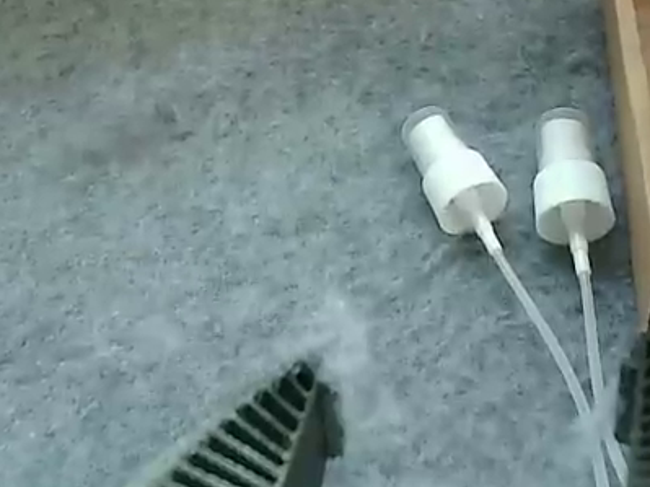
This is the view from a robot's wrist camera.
> What is the distance between the camera and pixel column 601, row 293? Measure in millimetres. Number only.
211
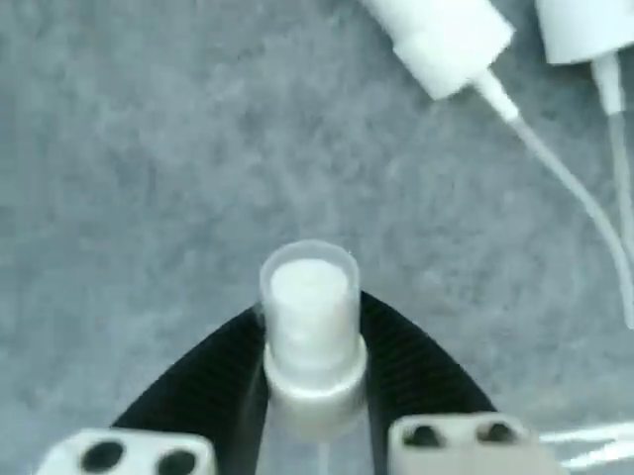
> What is the distance between the camera and pixel column 103, row 362? Measure in millimetres. Number only.
160
